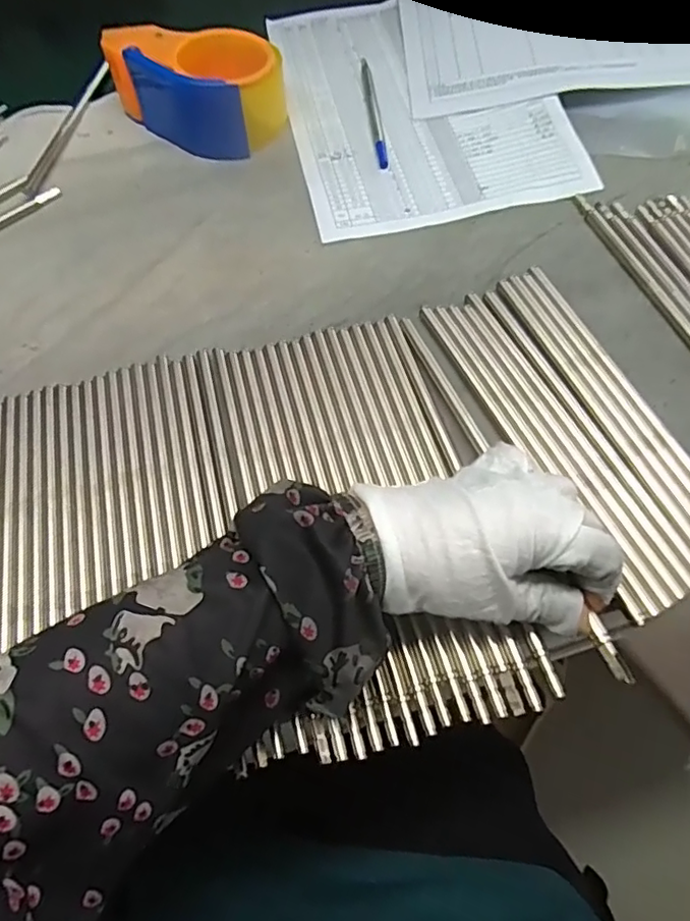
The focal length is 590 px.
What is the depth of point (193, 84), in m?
0.44
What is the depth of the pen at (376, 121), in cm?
48.2
